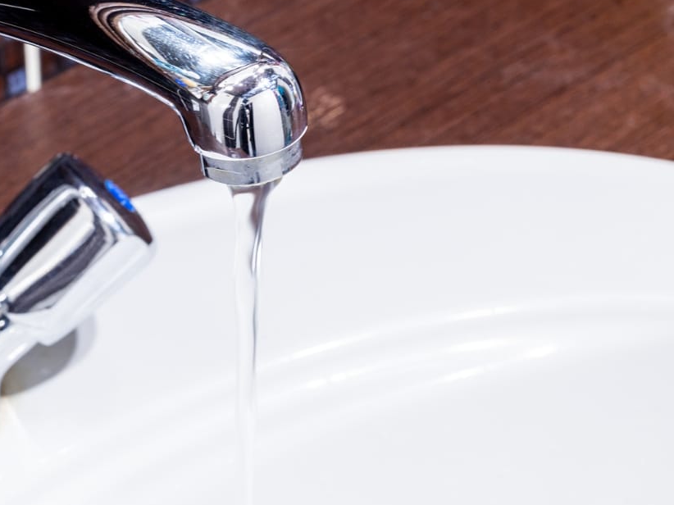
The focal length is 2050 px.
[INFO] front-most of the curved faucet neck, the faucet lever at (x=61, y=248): the curved faucet neck
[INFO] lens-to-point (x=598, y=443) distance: 697 mm
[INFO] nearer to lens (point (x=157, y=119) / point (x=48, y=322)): point (x=48, y=322)
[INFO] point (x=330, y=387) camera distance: 695 mm
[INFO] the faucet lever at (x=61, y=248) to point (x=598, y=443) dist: 208 mm
